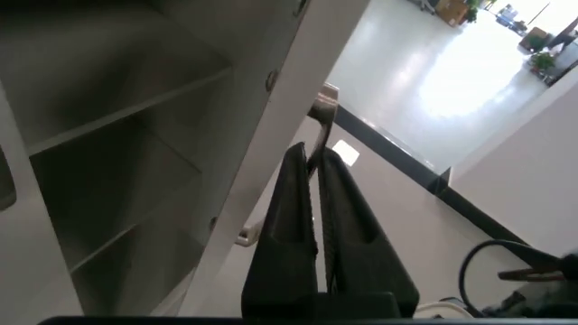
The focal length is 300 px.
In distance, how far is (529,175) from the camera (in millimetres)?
1177

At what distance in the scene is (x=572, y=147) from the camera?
1.07 meters

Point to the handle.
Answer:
[326, 95]

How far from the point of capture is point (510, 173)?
1.22 metres

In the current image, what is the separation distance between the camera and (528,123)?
112.9cm

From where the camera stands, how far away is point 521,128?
115.0cm

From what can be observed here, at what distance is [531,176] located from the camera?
1176 millimetres

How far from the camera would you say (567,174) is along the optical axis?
110.0 centimetres

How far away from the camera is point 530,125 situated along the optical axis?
44.48 inches
